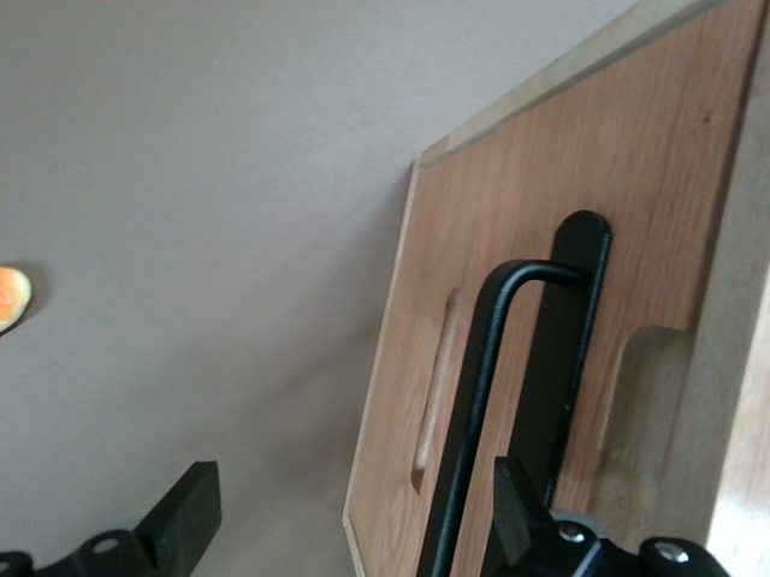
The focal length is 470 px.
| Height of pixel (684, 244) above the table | 29.0 centimetres |
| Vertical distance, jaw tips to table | 23.9 centimetres |
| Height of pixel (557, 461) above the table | 26.5 centimetres |
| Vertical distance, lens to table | 39.6 centimetres |
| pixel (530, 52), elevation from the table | 0.0 centimetres |
